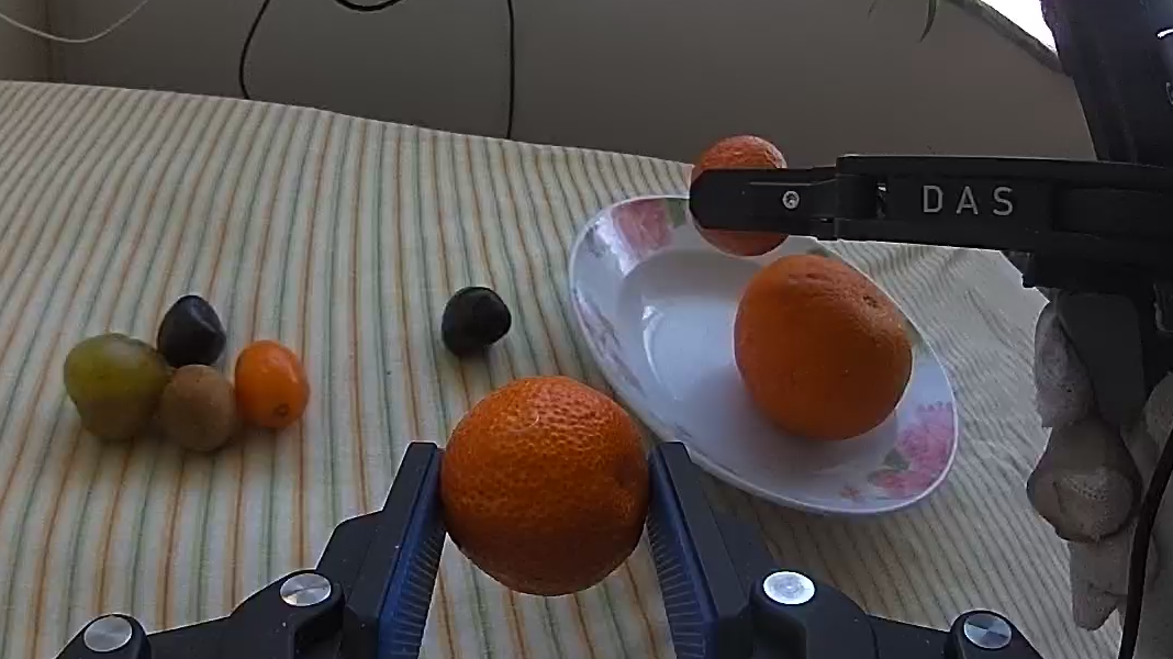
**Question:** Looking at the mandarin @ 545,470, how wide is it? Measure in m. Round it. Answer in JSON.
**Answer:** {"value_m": 0.03}

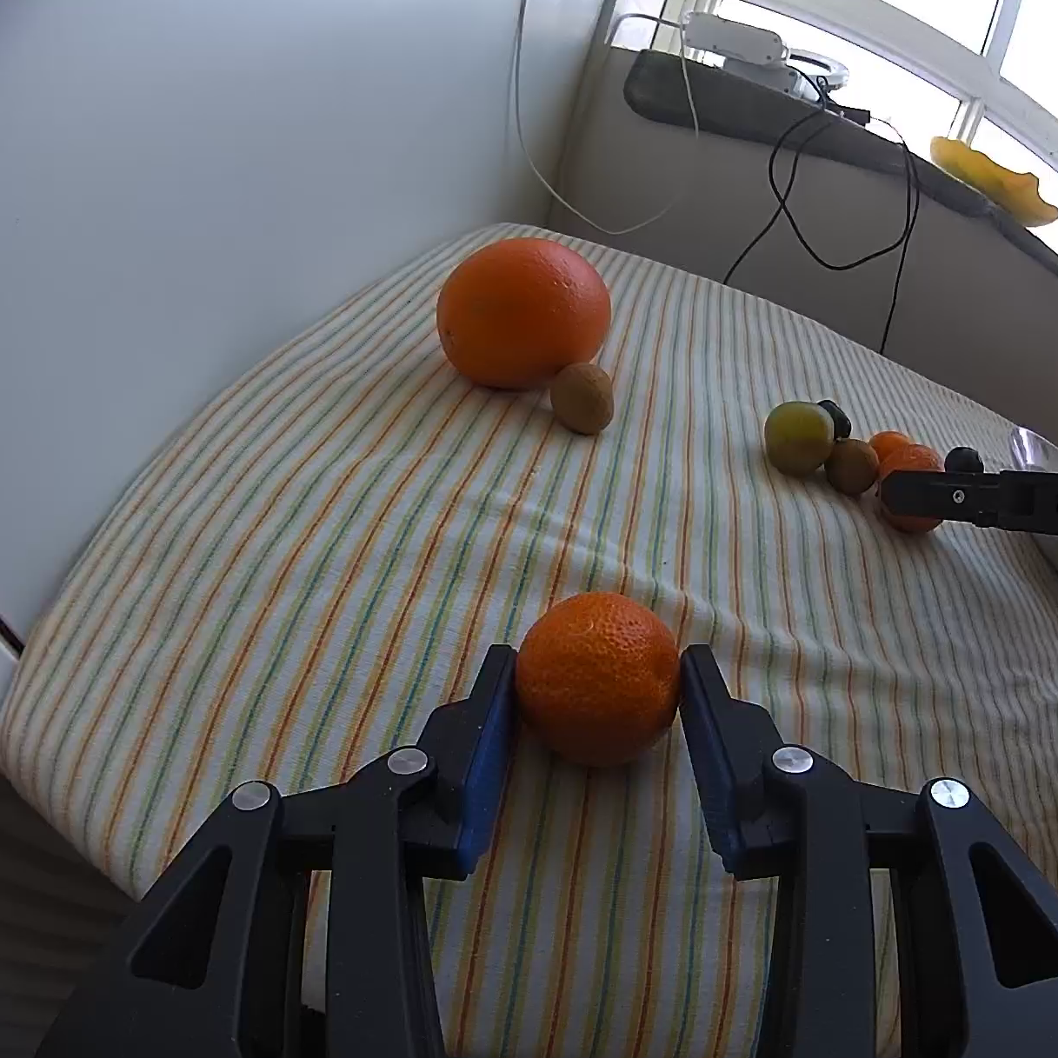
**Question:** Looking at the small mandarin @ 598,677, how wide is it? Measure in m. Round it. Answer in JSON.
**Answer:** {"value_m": 0.03}

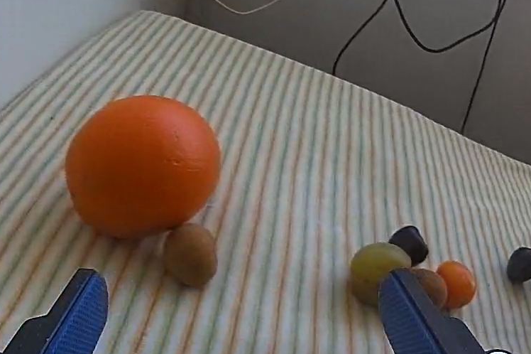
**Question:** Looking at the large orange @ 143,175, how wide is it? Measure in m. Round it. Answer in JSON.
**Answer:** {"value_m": 0.07}

